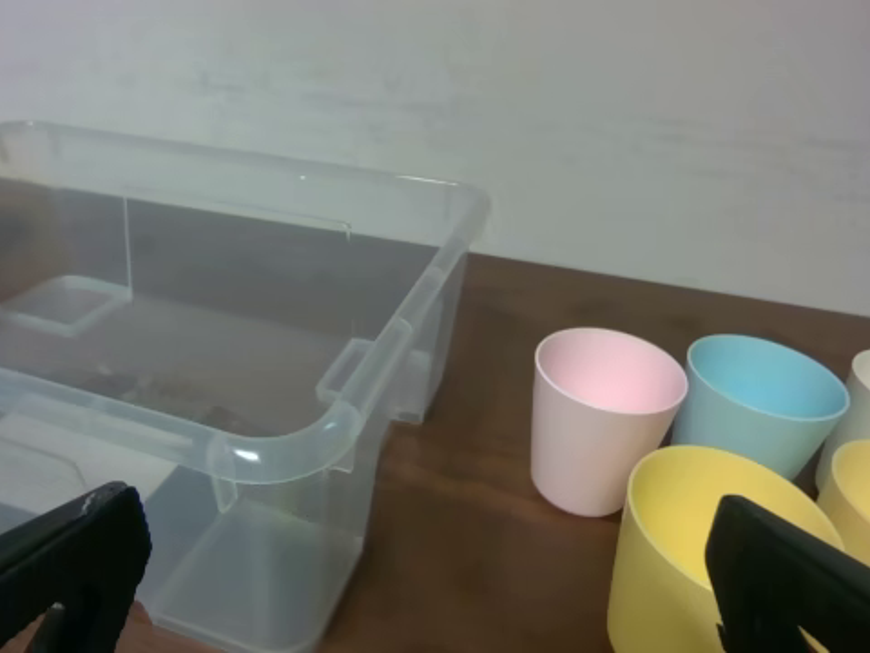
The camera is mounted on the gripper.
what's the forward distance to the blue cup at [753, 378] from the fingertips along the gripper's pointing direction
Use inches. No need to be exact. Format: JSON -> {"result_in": 9}
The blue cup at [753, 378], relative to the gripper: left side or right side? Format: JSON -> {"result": "right"}
